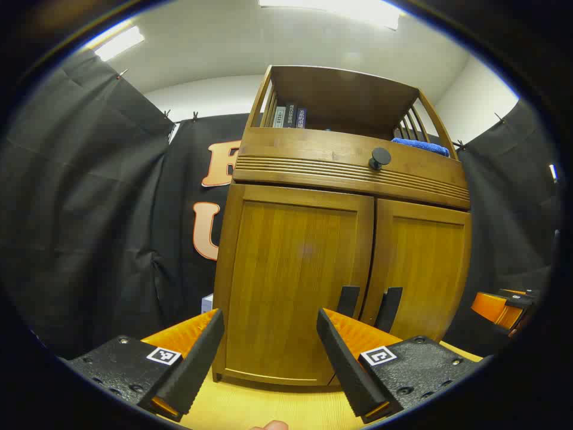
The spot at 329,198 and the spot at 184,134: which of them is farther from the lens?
spot at 184,134
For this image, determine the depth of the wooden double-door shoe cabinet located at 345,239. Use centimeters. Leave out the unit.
30.5
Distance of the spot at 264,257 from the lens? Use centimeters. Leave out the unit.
31.1
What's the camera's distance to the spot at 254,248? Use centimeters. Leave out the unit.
31.5
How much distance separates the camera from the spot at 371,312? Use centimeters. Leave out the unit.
27.0
